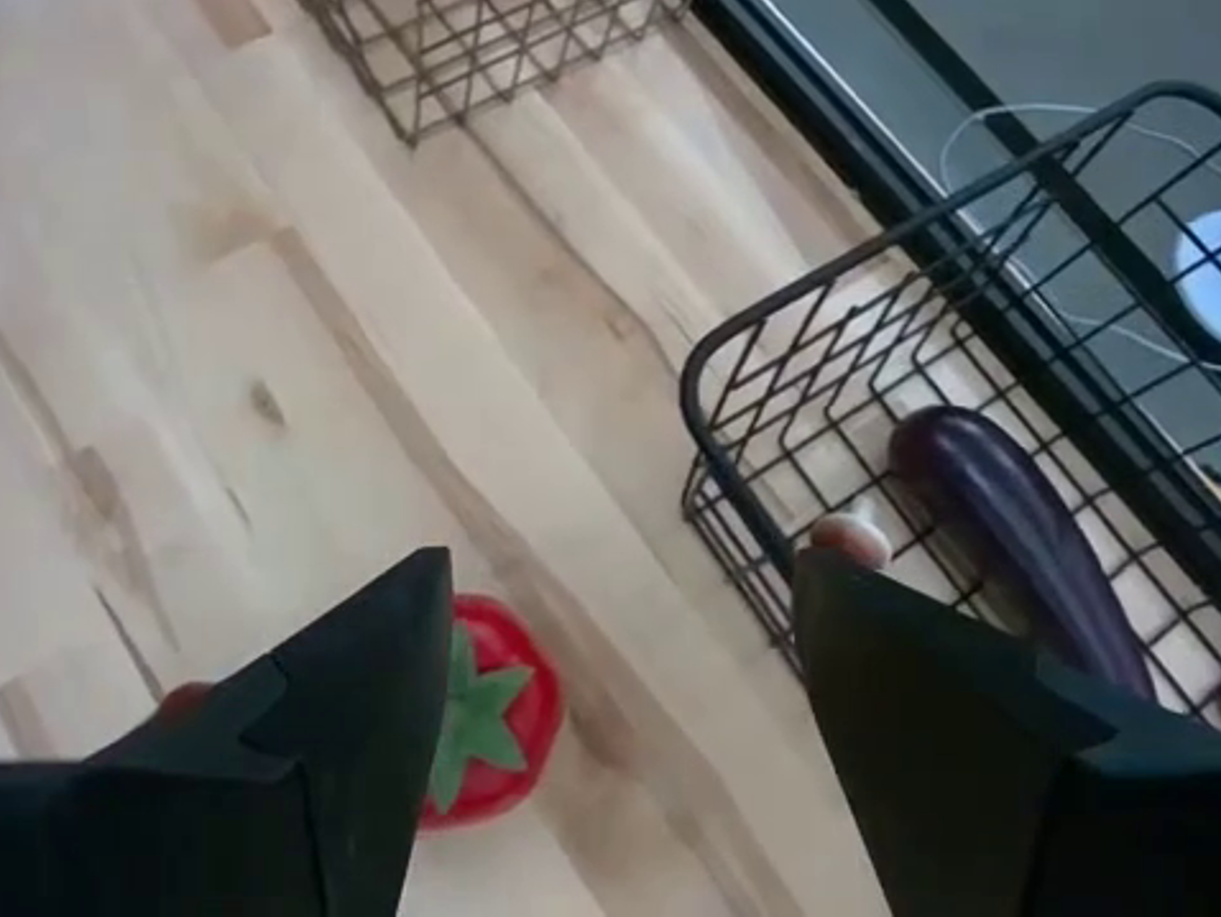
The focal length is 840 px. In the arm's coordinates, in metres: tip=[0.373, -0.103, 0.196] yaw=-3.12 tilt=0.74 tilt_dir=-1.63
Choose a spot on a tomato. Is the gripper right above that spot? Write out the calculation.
Tomato: at (481, 719)
Spot straight below the gripper: (564, 700)
Gap right in the picture ≈ -0.024 m
Gap up in the picture ≈ -0.006 m
Picture right, in the arm's axes = (cos(yaw), sin(yaw)) = (cos(-3.12), sin(-3.12)) = (-1.000, -0.022)
Picture up, in the arm's axes = (-sin(yaw), cos(yaw)) = (0.022, -1.000)
Move = gap right × picture right + gap up × picture up = -0.024 × (-1.000, -0.022) + (-0.006) × (0.022, -1.000) = (0.024, 0.007) m
Target = tip + move = (0.373, -0.103) + (0.024, 0.007) = (0.397, -0.096) m
Distance to move = √(0.024² + 0.007²) = 0.025 m
Lined up (within 0.02 m)? 0.025 ≥ 0.02, so no
